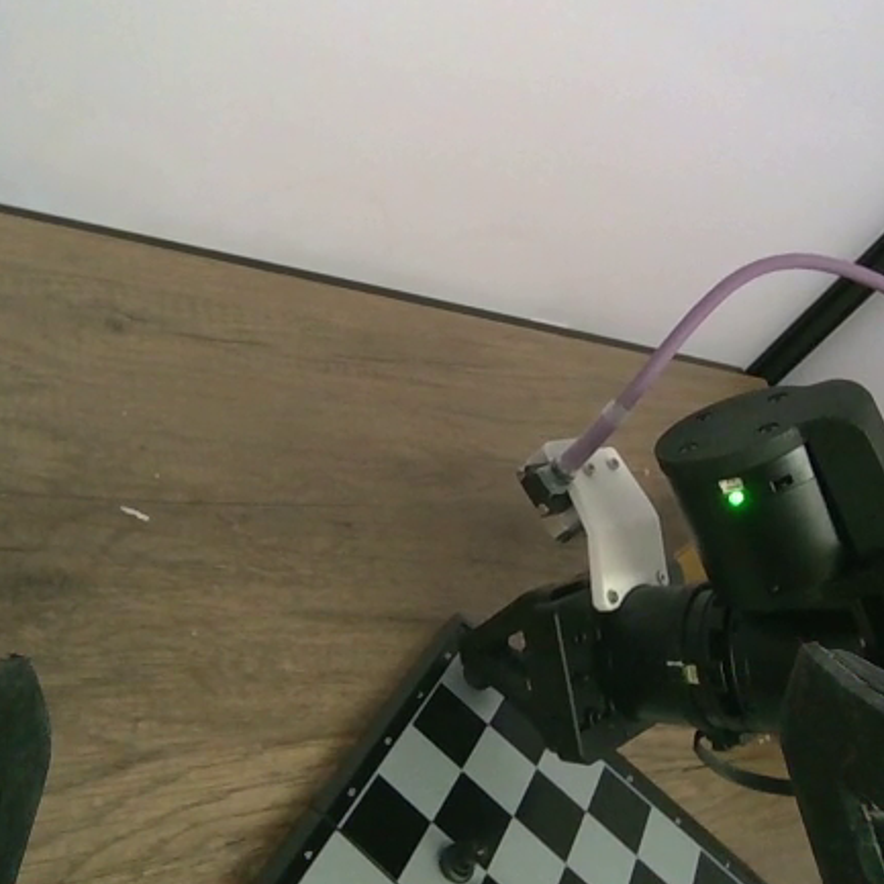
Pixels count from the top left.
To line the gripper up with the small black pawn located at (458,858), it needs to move 2.0 cm right.
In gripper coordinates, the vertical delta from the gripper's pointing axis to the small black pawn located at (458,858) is 25.0 cm down.
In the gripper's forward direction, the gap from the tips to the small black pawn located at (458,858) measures 16.0 cm.
